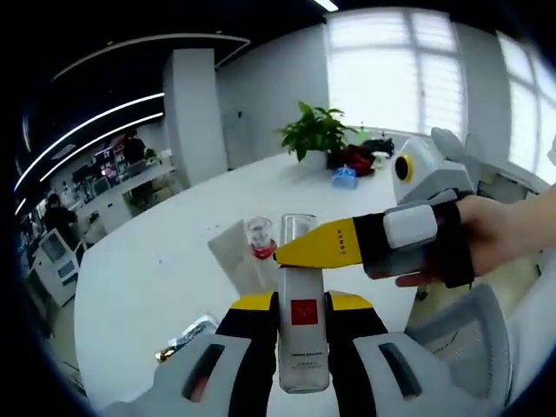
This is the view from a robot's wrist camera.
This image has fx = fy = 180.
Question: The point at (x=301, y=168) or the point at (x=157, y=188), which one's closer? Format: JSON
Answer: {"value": "point at (x=301, y=168)"}

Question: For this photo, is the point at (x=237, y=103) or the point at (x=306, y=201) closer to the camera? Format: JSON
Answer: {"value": "point at (x=306, y=201)"}

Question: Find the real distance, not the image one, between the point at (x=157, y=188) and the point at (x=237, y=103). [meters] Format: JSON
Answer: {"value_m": 2.02}

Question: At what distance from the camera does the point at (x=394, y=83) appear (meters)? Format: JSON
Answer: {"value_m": 1.44}

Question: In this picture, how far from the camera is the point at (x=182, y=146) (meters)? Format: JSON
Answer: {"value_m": 2.13}

